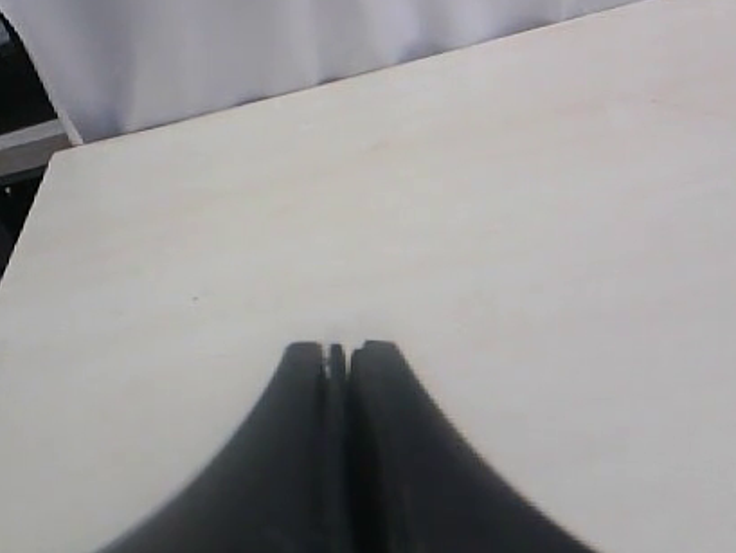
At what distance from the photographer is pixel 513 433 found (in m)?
0.361

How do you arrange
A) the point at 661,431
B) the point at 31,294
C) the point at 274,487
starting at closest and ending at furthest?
the point at 274,487 < the point at 661,431 < the point at 31,294

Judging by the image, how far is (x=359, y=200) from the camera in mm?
526

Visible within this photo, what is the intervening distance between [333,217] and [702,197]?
0.201 meters

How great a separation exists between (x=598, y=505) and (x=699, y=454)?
0.140 ft

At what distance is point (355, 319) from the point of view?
0.440 m

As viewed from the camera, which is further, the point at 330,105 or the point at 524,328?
the point at 330,105

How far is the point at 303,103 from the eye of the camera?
25.80 inches

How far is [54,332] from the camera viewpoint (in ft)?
1.621

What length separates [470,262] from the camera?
455mm

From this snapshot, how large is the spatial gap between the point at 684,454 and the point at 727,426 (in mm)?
21

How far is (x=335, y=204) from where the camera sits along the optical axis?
0.529 m

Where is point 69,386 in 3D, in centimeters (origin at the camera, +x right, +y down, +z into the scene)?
(-15.1, 5.5, 45.3)

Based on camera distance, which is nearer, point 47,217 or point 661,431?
point 661,431

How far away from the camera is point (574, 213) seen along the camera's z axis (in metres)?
0.467

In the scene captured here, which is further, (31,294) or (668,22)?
(668,22)

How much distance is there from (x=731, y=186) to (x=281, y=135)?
30.2 centimetres

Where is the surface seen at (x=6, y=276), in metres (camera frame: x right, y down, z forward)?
(-0.226, 0.000, 0.554)

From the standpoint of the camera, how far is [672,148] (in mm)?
492

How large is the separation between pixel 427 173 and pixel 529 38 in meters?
0.184

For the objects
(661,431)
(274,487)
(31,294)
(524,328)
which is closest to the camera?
(274,487)

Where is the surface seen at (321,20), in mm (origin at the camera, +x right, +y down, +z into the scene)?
(-34, -188, 641)

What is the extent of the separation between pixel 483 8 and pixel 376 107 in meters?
0.117
